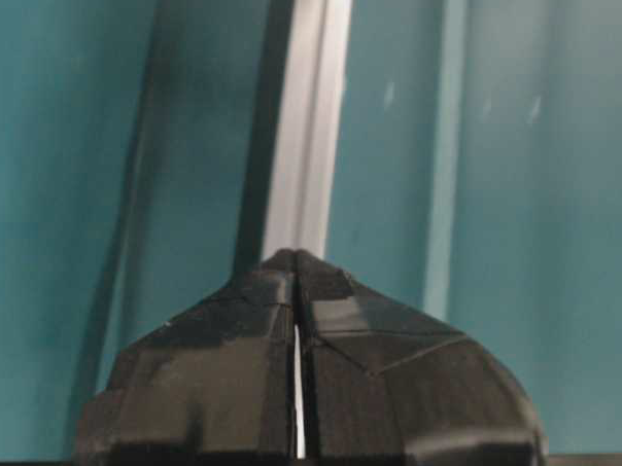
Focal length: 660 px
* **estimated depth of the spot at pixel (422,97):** 15.9 in
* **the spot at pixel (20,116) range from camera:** 15.9 in
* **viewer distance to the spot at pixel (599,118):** 15.6 in
